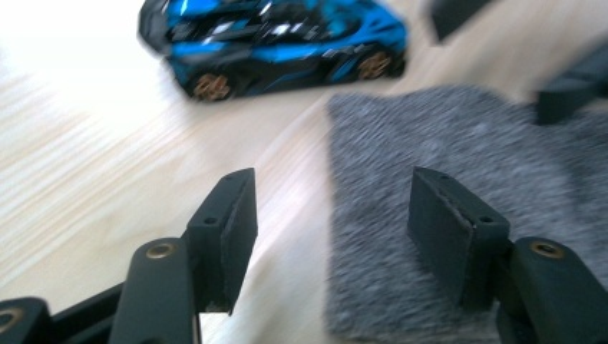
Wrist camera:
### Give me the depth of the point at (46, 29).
20.2 cm

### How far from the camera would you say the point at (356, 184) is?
14.0 cm

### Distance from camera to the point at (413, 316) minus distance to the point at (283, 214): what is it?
-2.5 cm

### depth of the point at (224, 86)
16.6 cm

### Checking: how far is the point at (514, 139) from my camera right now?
15.2 cm

